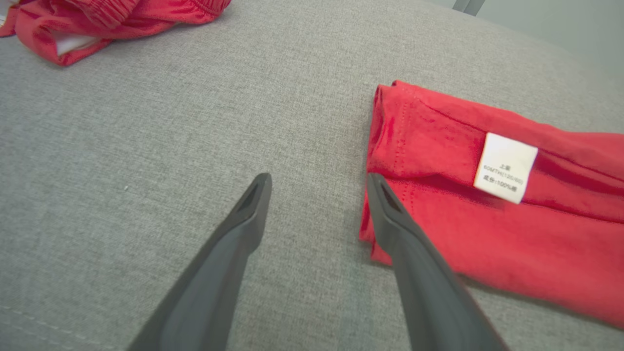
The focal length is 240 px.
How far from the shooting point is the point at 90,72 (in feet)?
0.487

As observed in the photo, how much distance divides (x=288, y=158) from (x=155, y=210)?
71 millimetres

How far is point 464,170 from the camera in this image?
0.120m

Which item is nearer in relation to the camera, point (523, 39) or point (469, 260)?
point (469, 260)

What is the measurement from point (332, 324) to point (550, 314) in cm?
11.1

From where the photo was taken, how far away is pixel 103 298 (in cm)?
9.7

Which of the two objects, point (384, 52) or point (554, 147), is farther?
point (384, 52)

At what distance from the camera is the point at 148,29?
16.7 cm

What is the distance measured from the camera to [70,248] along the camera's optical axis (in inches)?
4.03

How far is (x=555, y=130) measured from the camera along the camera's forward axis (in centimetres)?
12.6

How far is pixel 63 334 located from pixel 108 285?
0.029m

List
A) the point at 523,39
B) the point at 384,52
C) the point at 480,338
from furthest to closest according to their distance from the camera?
1. the point at 523,39
2. the point at 384,52
3. the point at 480,338

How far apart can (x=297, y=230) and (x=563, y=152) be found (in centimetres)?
14.5

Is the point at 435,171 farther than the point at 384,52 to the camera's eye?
No

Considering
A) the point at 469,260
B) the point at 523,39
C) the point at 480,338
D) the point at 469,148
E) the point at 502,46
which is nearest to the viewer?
the point at 480,338

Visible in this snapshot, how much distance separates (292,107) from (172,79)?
8.0cm

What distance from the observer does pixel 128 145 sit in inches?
4.96

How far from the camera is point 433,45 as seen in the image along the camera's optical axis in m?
0.223

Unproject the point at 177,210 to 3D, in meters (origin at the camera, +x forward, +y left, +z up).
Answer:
(0.114, 0.065, -0.021)

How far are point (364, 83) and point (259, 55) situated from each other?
0.081 m

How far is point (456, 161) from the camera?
0.398ft

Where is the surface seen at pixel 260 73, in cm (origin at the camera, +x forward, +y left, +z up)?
(16.5, 3.5, 6.6)

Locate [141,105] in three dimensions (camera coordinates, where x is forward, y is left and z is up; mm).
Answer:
(140, 102, 38)
